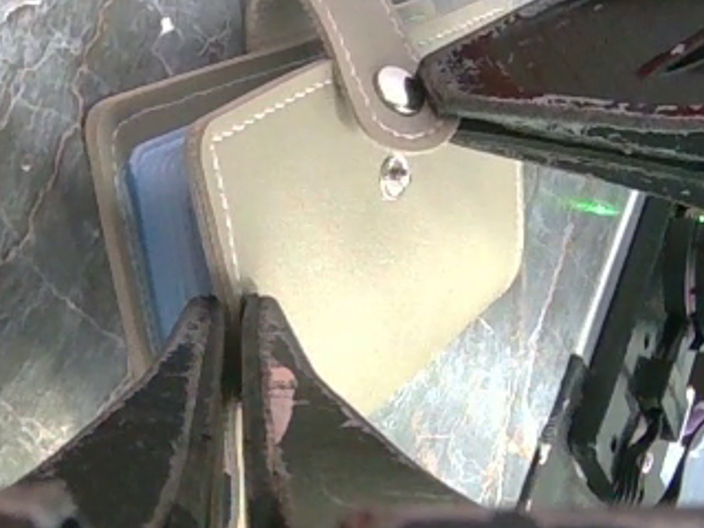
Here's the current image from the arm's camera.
(1) Need depth of the surface at [361, 434] from the camera. A rough figure will do. Say it as you would aloud.
Solution: Four inches.
(2) How far off is the surface at [188, 518] from whoever took this picture? A rough figure will do. Say it as you would aloud.
Solution: Three inches.
(3) Pick the nearer of the surface at [331, 320] and the surface at [223, 124].
Solution: The surface at [223, 124].
(4) Can you tell how far the surface at [243, 342] is from the camera? A rough figure will do. Say it as you would aloud.
Solution: Five inches.
(5) Given the surface at [639, 45] and the surface at [471, 335], return the one farther from the camera.
Solution: The surface at [471, 335].
